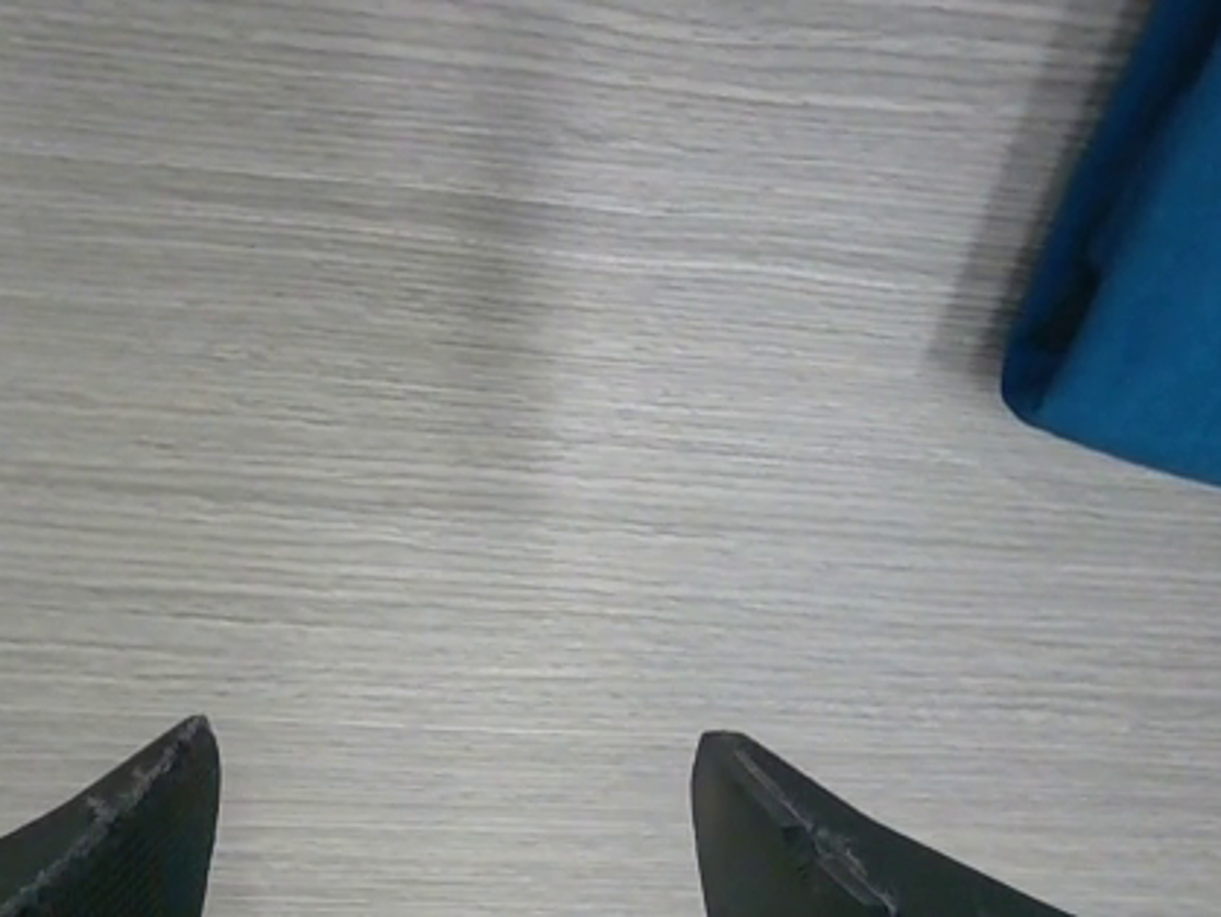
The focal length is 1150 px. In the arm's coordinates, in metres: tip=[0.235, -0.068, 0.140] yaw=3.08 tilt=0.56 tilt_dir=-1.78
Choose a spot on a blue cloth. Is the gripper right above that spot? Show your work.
Blue cloth: pixel (1219, 331)
Going straight down, the gripper lands at: (418, 511)
Offset right in the picture ≈ 0.171 m
Offset up in the picture ≈ 0.044 m
Picture right, in the arm's axes = (cos(yaw), sin(yaw)) = (cos(3.08), sin(3.08)) = (-0.998, 0.062)
Picture up, in the arm's axes = (-sin(yaw), cos(yaw)) = (-0.062, -0.998)
Move = offset right × picture right + offset up × picture up = 0.171 × (-0.998, 0.062) + 0.044 × (-0.062, -0.998) = (-0.173, -0.033) m
Goal = tip + move = (0.235, -0.068) + (-0.173, -0.033) = (0.062, -0.101) m
Length of the move = √((-0.173)² + (-0.033)²) = 0.176 m
Lined up (within 0.02 m)? 0.176 ≥ 0.02, so no
